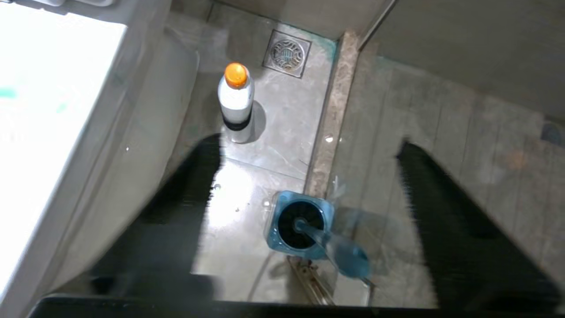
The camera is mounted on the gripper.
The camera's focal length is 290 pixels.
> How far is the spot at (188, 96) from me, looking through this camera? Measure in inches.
~25.5in
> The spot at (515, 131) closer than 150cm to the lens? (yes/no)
yes
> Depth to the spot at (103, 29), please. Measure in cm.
~23.4cm
